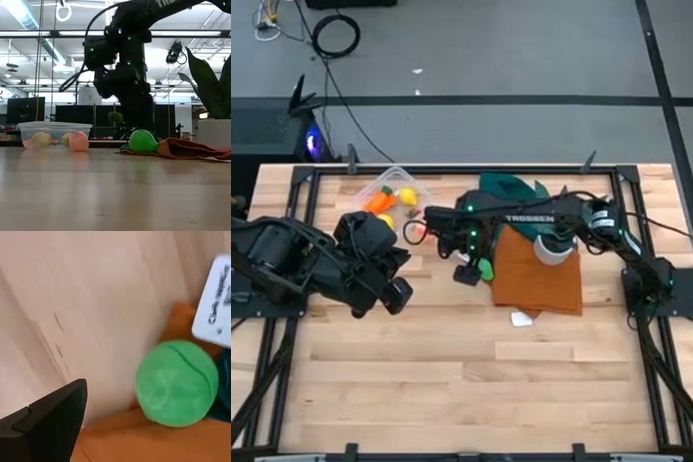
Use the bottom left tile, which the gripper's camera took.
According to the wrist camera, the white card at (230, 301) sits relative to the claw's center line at 3.9 cm up.
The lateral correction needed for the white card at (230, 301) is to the right.
